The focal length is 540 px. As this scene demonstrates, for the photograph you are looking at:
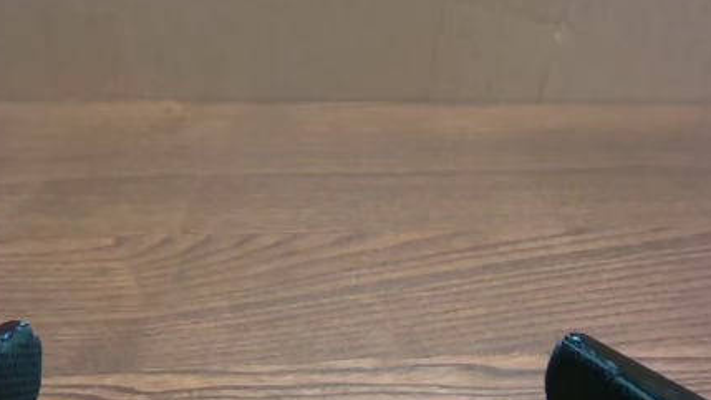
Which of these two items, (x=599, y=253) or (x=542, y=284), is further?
(x=599, y=253)

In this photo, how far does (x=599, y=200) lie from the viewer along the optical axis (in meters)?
0.497

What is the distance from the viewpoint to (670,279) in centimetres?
41.2

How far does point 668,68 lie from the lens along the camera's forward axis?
69.6 centimetres

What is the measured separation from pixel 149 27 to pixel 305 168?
237mm

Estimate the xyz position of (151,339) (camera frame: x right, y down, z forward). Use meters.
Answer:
(-0.119, 0.081, 0.308)

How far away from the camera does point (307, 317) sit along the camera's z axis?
0.338 meters

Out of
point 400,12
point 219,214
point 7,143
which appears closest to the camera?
point 219,214

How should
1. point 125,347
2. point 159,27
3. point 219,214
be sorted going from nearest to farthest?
point 125,347 → point 219,214 → point 159,27

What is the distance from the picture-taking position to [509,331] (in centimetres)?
35.1

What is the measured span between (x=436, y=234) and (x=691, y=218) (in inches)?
9.02

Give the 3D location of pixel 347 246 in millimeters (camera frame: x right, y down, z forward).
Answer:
(-8, 34, 402)

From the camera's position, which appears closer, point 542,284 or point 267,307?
point 267,307

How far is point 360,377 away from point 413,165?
253mm

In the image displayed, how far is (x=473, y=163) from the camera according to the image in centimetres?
53.2

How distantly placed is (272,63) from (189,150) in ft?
0.505

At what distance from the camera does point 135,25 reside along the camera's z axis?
53.9 cm

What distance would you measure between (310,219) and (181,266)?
109mm

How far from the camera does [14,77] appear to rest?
21.29 inches

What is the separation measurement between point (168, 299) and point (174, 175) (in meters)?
0.155

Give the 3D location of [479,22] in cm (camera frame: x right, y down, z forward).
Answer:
(13.9, -20.1, 61.5)

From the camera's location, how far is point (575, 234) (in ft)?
1.470

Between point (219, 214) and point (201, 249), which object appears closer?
point (201, 249)
